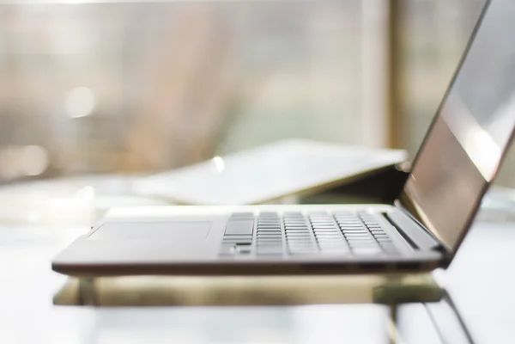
The distance from the camera to the laptop hinge is 495 millimeters.
The distance from the camera to the keyboard key at column 366, row 250 is 447 millimeters.
The distance from the camera to point column 390, row 260 is 432 millimeters.
The distance from the camera to the trackpad is 502 millimeters.
The distance from the camera to the laptop keyboard is 487 millimeters.
The distance from the camera to point column 353, row 283 is 477 millimeters.
In this image, the depth of point column 343, row 194 is roughly 620 millimeters.
